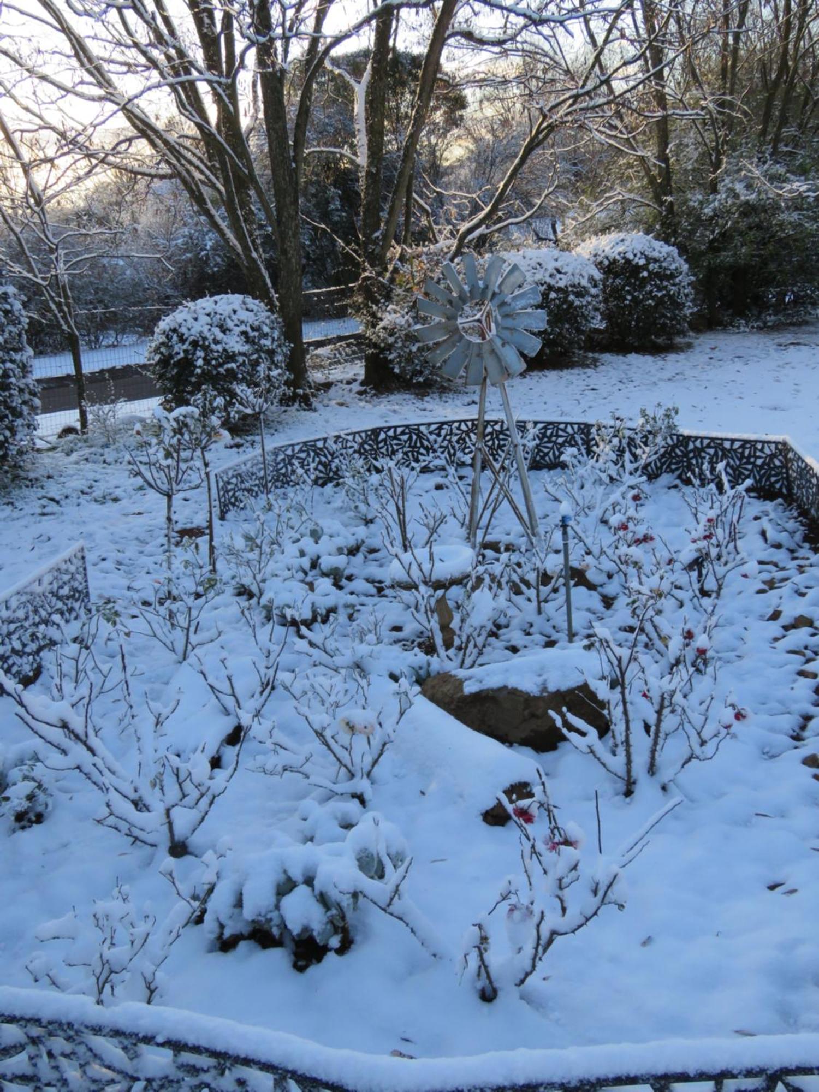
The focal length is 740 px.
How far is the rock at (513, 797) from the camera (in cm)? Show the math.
Endpoints: (529, 783), (487, 825)
Real size ≈ 21.8 cm
Size in the image = √((529 - 487)² + (825 - 783)²) = 59 px
Depth = focal length × real size / size in the image = 740 × 21.8 / 59 = 273.4 cm
